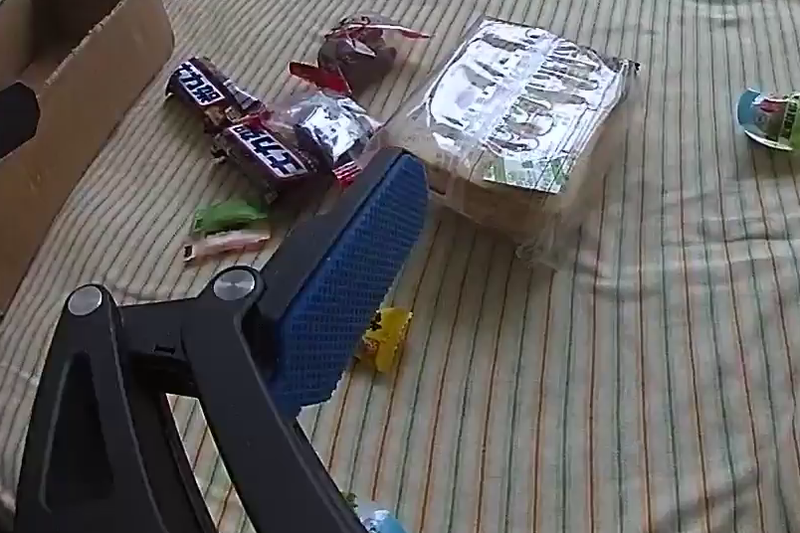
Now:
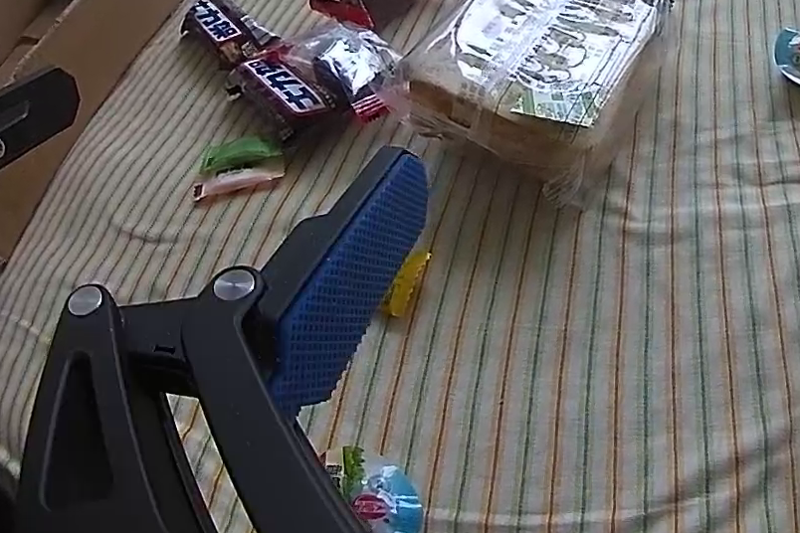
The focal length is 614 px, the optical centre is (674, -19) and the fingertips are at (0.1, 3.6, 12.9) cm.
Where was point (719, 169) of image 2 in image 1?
[685, 227]
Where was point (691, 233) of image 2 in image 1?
[658, 289]
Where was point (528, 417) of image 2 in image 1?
[509, 463]
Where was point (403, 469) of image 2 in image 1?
[394, 513]
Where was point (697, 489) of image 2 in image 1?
[670, 528]
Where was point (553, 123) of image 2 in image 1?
[523, 191]
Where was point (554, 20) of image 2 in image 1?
[523, 89]
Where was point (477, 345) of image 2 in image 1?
[458, 397]
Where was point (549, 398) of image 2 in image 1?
[528, 446]
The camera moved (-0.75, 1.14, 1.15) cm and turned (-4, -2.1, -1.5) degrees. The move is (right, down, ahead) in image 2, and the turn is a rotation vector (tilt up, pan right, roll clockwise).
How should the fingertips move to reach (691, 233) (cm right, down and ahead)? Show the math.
Same point in image 1: (658, 289)
Lens distortion: too large to triangulate
Depth by eye: about 22.3 cm
Right of the camera: about 0.6 cm
Down from the camera: about 9.7 cm
From the fingertips = (right, down, depth) - fingertips = (0.6, 9.7, 22.3) - (0.1, 3.6, 12.9) = (0.5, 6.1, 9.4) cm
Would the fingertips close on that exact spot? no
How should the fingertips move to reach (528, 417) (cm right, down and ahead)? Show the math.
Same point in image 1: (509, 463)
Lens distortion: too large to triangulate
Depth by eye: about 15.6 cm
Right of the camera: about -4.7 cm
Down from the camera: about 14.0 cm
From the fingertips = (right, down, depth) - fingertips = (-4.7, 14.0, 15.6) - (0.1, 3.6, 12.9) = (-4.8, 10.4, 2.7) cm
Would the fingertips close on that exact spot? no
